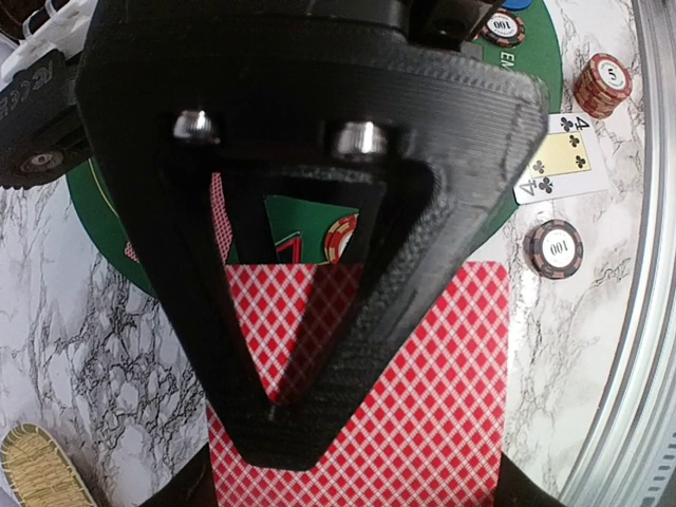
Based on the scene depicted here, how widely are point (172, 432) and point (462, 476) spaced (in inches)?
10.43

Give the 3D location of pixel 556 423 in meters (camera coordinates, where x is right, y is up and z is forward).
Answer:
(0.155, -0.119, 0.212)

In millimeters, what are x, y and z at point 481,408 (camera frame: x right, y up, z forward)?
(26, -28, 60)

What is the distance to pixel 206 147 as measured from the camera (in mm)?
43

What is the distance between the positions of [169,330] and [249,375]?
22.8cm

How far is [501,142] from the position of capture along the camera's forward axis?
39 mm

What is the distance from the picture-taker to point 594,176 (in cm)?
21.7

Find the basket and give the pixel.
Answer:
(36, 470)

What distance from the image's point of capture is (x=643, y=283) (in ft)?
0.683

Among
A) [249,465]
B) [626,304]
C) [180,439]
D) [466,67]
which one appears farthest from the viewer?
[180,439]

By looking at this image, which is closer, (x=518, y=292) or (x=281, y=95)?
(x=281, y=95)

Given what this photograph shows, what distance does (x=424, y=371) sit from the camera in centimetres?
6.2

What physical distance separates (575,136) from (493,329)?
0.787ft

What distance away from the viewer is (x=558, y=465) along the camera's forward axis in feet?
0.685

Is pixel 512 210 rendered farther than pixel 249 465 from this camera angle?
Yes

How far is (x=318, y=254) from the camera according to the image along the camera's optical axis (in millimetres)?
236

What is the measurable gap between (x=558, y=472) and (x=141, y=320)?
352 millimetres

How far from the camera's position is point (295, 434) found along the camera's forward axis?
2.38 inches
